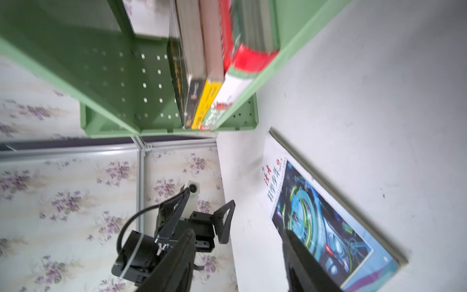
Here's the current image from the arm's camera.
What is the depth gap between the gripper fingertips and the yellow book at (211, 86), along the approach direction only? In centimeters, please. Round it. 8
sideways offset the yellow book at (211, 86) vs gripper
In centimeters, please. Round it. left by 2
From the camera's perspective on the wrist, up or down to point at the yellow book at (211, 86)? up
